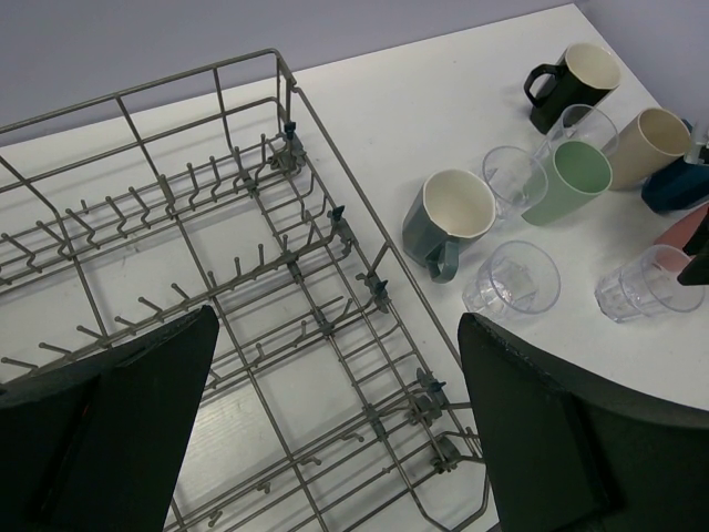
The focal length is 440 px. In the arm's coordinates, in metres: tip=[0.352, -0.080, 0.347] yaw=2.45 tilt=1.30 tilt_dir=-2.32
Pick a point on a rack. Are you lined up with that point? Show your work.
Rack: at (339, 333)
Spot straight below the gripper: (292, 411)
Gap right in the image ≈ 0.048 m
Gap up in the image ≈ 0.086 m
Image right, in the arm's axes = (cos(yaw), sin(yaw)) = (cos(2.45), sin(2.45)) = (-0.770, 0.638)
Image up, in the arm's axes = (-sin(yaw), cos(yaw)) = (-0.638, -0.770)
Move = gap right · image right + gap up · image up = 0.048 · (-0.770, 0.638) + 0.086 · (-0.638, -0.770) = (-0.092, -0.036) m
New position = tip + move = (0.352, -0.080) + (-0.092, -0.036) = (0.260, -0.116) m
Distance to move = √((-0.092)² + (-0.036)²) = 0.099 m
Lined up (within 0.02 m)? 0.099 ≥ 0.02, so no
